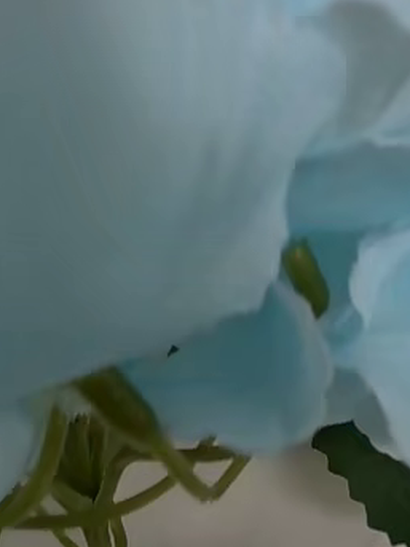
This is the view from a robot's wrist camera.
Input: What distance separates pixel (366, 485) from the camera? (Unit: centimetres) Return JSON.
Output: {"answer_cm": 13.5}
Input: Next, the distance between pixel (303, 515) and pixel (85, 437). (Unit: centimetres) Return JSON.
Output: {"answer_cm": 8.3}
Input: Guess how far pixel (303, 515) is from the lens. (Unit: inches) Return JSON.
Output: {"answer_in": 7.2}
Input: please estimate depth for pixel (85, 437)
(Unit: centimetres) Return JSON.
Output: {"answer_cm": 13.3}
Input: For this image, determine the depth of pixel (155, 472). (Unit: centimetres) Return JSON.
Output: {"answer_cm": 15.2}
